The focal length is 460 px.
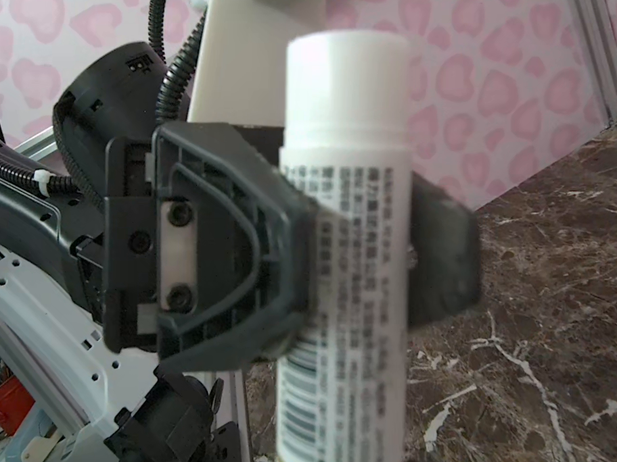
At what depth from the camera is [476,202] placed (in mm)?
802

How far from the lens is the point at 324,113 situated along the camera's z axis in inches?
3.09

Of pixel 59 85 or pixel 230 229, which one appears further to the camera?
pixel 59 85

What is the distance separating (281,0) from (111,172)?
0.250ft

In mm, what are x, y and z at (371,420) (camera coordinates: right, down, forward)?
(11, 30, 82)

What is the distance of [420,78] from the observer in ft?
2.373

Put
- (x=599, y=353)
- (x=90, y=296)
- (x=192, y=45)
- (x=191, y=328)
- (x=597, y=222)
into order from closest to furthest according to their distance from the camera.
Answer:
(x=191, y=328) < (x=192, y=45) < (x=90, y=296) < (x=599, y=353) < (x=597, y=222)

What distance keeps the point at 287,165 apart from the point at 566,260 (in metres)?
0.536

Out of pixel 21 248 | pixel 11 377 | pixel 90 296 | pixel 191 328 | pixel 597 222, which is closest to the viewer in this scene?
pixel 191 328

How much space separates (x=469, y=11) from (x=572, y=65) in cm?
20.4

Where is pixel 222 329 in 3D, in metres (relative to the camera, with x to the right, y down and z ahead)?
(-0.020, 0.021, 0.104)

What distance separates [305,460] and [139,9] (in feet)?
2.205

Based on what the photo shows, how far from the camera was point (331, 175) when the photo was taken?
3.05 inches

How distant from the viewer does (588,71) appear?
771mm

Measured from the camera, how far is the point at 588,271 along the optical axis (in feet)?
1.651

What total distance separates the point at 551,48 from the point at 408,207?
816mm

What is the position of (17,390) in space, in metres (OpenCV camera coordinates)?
(-0.472, 0.241, 0.737)

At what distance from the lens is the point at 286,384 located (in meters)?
0.087

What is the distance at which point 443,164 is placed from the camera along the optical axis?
0.770 metres

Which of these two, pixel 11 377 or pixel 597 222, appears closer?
pixel 597 222

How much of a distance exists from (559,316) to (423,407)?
16.0 centimetres

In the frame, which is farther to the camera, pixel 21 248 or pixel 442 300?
pixel 21 248

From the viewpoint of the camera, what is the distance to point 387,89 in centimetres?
7.8
